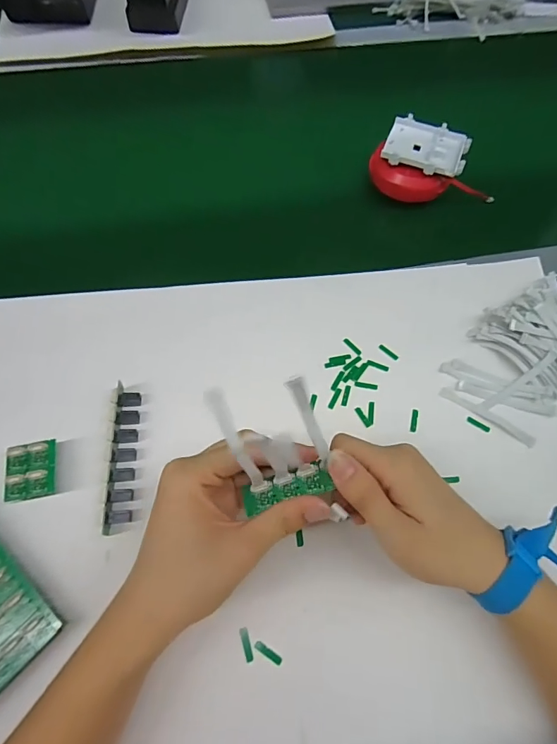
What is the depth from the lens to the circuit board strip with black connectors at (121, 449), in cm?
34.3
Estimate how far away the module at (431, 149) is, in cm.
45.6
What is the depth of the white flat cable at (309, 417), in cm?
24.3
